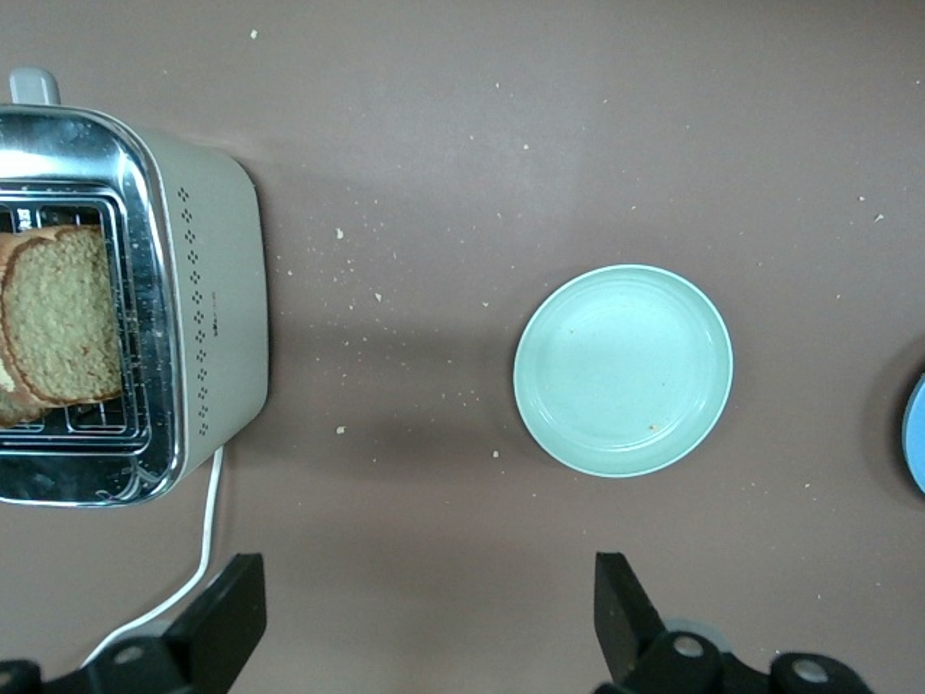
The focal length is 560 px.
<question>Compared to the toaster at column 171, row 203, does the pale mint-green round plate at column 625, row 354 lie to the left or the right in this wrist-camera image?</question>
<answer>right</answer>
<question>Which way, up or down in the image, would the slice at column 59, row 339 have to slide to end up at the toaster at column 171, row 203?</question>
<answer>up</answer>
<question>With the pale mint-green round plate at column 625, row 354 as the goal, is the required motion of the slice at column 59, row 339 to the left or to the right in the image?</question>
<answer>right</answer>
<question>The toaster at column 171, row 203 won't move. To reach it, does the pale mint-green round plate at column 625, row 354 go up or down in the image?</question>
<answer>up</answer>
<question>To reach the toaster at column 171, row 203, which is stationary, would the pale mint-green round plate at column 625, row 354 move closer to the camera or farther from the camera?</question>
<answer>closer</answer>
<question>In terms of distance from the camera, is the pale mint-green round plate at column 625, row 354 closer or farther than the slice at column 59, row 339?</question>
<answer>farther</answer>
